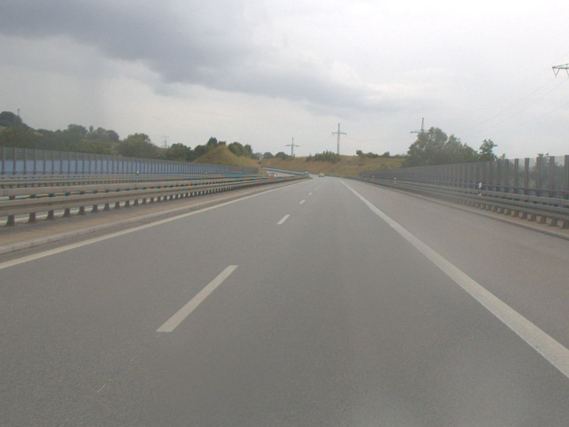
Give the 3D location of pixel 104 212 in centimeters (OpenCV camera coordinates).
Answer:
(-561, -5, 2682)

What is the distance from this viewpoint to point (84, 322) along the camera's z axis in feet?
29.1

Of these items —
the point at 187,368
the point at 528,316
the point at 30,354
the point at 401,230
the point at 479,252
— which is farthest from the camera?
the point at 401,230

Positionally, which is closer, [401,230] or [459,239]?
[459,239]

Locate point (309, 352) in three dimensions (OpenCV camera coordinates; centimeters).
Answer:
(22, 115, 739)

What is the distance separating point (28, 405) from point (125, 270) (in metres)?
7.82

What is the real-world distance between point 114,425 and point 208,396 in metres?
0.74

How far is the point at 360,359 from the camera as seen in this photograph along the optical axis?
7020 mm

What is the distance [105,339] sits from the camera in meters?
7.93

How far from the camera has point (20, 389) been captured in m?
6.18

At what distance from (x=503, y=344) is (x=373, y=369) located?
4.90 feet

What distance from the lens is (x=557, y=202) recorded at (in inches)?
989

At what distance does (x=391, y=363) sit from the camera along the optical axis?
6855 millimetres

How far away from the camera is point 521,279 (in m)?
12.5

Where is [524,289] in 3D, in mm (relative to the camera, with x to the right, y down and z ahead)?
(3274, 1000, 11285)

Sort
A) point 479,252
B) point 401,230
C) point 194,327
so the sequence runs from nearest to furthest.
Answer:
1. point 194,327
2. point 479,252
3. point 401,230

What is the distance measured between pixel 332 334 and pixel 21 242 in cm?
1069

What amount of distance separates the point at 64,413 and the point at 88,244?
13021mm

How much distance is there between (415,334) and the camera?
8114mm

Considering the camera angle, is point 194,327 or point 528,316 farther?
point 528,316

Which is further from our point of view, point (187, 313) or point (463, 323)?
point (187, 313)

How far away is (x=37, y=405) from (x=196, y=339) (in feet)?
7.67

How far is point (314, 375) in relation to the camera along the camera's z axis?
6.49 m
